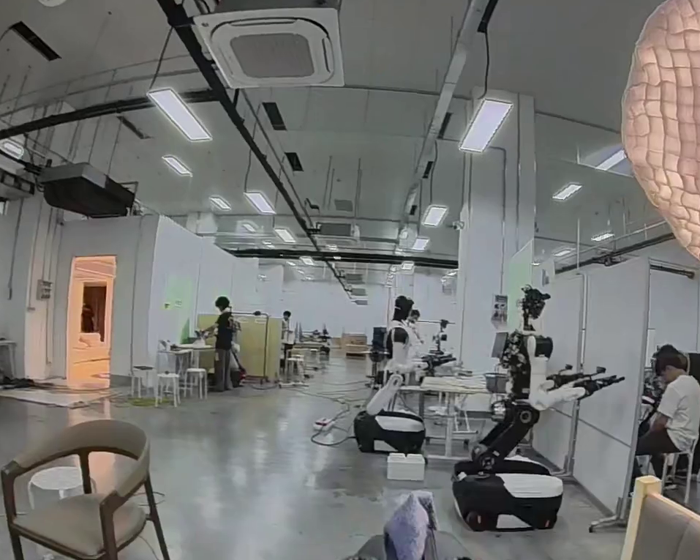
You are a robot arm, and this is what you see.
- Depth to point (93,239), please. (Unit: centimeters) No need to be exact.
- 675 cm
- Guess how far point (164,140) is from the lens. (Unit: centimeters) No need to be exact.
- 735 cm
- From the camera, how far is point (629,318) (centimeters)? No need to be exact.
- 226 cm
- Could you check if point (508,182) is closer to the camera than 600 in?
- yes
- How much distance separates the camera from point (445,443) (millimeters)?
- 3509 mm
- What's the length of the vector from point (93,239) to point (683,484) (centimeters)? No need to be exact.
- 896 cm
